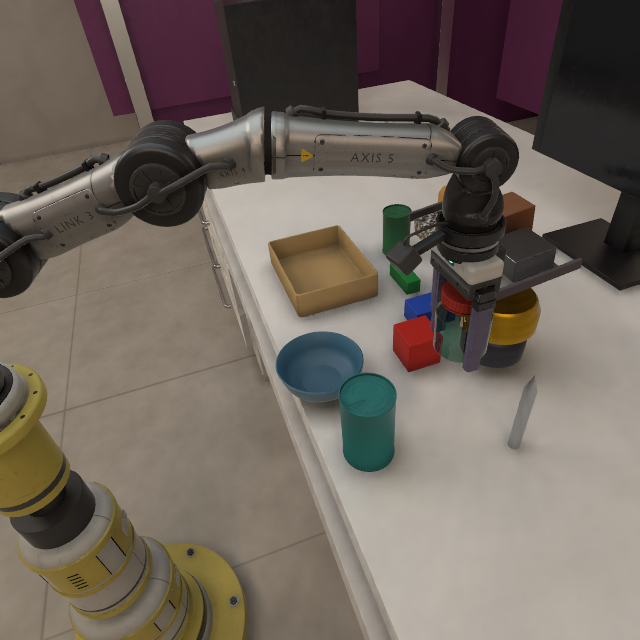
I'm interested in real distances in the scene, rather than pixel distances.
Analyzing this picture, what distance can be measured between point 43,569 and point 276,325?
0.548 metres

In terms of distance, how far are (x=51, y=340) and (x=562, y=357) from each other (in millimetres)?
2090

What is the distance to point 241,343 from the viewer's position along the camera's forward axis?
199.4 cm

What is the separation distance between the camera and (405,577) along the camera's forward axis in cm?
53.6

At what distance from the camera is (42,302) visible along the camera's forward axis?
2.348m

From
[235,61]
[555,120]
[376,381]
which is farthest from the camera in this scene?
[235,61]

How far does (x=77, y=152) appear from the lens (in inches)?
160.03

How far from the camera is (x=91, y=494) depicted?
798 mm

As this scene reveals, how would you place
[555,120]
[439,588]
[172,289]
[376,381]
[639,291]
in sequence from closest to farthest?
[439,588], [376,381], [639,291], [555,120], [172,289]

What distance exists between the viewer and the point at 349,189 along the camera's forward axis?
1332 mm

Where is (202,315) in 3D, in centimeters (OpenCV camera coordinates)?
(-54.2, -2.1, 216.4)

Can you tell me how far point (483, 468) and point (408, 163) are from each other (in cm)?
42.6

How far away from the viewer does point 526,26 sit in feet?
9.522

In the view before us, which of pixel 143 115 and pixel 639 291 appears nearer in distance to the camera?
pixel 639 291

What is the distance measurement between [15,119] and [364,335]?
4265 millimetres

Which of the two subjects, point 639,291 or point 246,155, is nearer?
point 246,155

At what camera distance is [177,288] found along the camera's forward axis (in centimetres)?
234.9

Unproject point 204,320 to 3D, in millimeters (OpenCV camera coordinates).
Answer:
(-525, 2, 2135)

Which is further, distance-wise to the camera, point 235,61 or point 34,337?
point 34,337

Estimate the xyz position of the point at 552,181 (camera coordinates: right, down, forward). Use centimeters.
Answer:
(62.9, -37.5, 127.0)

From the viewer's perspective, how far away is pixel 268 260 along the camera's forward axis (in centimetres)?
107.8

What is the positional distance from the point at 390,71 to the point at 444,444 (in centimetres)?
320.9

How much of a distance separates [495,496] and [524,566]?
0.087 m
